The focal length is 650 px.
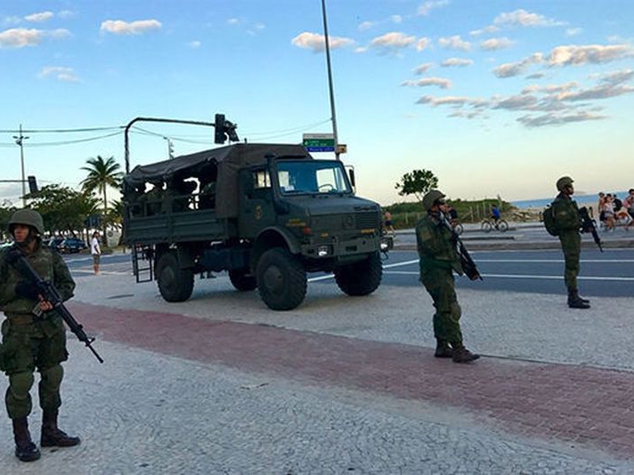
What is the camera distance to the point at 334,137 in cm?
2705

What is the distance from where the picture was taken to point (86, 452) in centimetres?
475

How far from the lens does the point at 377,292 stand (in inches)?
508

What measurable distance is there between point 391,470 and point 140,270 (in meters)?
12.1

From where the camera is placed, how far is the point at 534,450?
4.20 m

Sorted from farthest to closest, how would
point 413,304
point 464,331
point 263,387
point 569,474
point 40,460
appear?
point 413,304, point 464,331, point 263,387, point 40,460, point 569,474

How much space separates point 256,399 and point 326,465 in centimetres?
178

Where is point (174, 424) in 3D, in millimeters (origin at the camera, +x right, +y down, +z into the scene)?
(-1153, 1522, 5281)

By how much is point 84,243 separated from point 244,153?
47.8 m

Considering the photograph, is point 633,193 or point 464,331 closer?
point 464,331

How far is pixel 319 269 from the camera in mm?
11578

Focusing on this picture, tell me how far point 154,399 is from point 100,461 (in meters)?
1.53

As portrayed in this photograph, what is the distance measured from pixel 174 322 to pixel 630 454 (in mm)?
8179

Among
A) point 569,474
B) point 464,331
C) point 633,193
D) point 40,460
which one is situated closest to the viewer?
point 569,474

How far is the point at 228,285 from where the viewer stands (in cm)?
1639

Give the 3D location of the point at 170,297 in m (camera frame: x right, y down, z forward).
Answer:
(-3.08, 1.26, 13.68)

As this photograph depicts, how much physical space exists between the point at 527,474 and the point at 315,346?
14.3 ft

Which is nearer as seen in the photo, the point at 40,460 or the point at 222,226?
the point at 40,460

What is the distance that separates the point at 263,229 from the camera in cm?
1145

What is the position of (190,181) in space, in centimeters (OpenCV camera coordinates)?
(-261, -116, 1338)

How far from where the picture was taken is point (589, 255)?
16.1m

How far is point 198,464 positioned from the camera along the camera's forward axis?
436cm

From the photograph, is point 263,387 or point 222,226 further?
point 222,226
